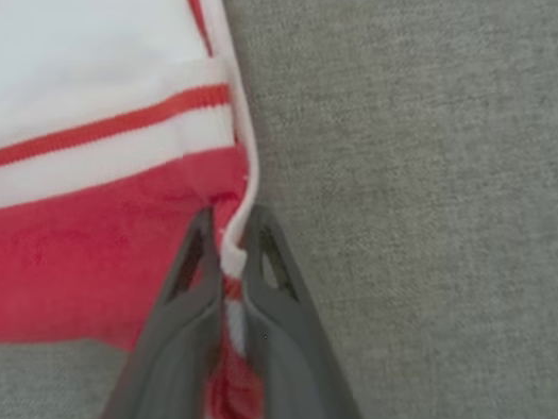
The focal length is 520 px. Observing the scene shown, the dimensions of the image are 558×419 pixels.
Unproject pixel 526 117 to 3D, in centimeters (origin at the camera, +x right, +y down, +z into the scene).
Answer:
(5.5, -2.1, 11.8)

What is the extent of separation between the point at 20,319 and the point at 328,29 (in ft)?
0.33

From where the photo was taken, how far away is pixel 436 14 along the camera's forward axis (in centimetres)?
12.1

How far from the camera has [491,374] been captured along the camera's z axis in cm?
11.4

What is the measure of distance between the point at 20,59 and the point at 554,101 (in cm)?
12.5

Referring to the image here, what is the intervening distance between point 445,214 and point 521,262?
19 mm

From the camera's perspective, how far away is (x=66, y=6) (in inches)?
4.90

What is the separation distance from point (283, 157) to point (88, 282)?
0.05m

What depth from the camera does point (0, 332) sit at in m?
0.12

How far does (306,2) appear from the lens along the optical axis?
123mm

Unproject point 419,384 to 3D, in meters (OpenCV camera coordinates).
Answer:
(0.031, 0.038, 0.115)

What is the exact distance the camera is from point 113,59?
12.1cm

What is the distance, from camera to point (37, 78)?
0.405 ft

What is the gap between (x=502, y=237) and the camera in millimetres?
116

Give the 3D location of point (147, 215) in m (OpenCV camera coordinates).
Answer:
(-0.031, 0.001, 0.119)

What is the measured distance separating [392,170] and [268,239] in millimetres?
37

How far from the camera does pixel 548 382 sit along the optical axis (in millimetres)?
114
